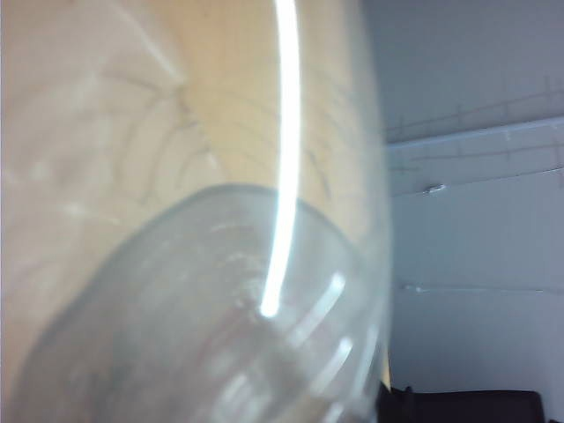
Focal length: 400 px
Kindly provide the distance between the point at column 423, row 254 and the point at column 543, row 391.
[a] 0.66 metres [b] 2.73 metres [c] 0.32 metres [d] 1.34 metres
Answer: [a] 0.66 metres
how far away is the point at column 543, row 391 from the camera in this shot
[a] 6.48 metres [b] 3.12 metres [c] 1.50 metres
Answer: [c] 1.50 metres
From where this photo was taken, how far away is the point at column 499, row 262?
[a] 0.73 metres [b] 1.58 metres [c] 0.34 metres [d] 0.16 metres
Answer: [b] 1.58 metres
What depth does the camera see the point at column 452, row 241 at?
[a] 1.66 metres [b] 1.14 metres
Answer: [a] 1.66 metres
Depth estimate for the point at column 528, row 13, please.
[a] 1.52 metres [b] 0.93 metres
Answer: [a] 1.52 metres
